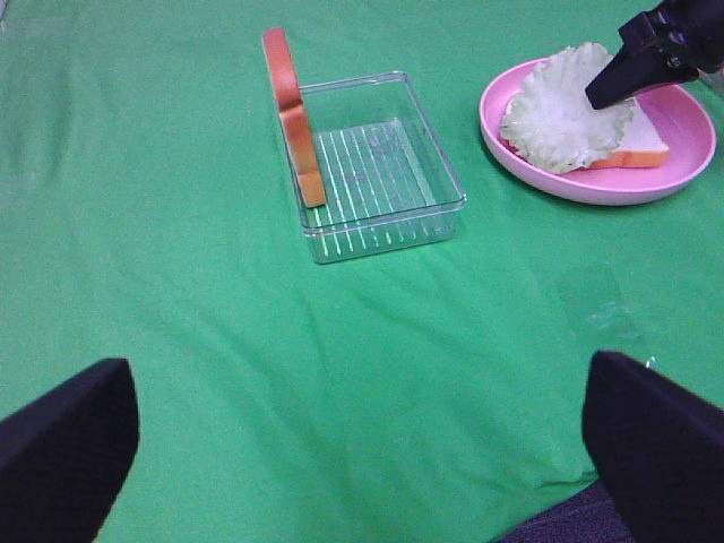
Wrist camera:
Roughly where is the bread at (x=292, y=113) relative to the camera, in mm? Use x right, y down, z forward for the axes and give x, y, z. -> (-52, -102, 427)
Estimate where the lettuce is relative to the camera in 3D, returning x, y, z in mm with axes x right, y down, z forward. -> (176, -110, 514)
